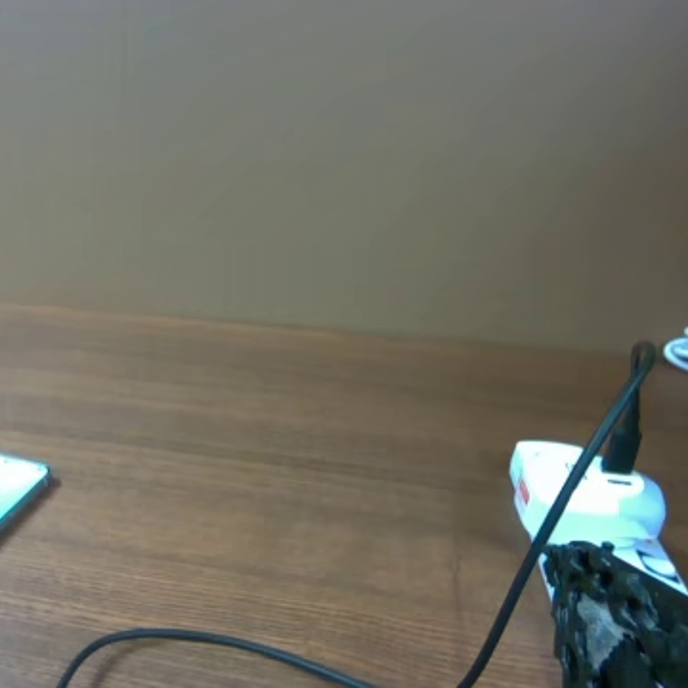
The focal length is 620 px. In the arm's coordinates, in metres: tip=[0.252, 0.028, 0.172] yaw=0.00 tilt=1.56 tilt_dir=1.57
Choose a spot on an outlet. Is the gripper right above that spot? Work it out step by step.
Outlet: at (602, 499)
Spot straight below the gripper: below the image
Offset right in the image ≈ 0.183 m
Offset up in the image ≈ 0.185 m
Image right, in the arm's axes = (cos(yaw), sin(yaw)) = (cos(0.00), sin(0.00)) = (1.000, 0.000)
Image up, in the arm's axes = (-sin(yaw), cos(yaw)) = (0.000, 1.000)
Move = offset right × image right + offset up × image up = 0.183 × (1.000, 0.000) + 0.185 × (0.000, 1.000) = (0.183, 0.185) m
Goal = tip + move = (0.252, 0.028) + (0.183, 0.185) = (0.435, 0.213) m
Length of the move = √(0.183² + 0.185²) = 0.260 m
Lined up (within 0.02 m)? 0.260 ≥ 0.02, so no
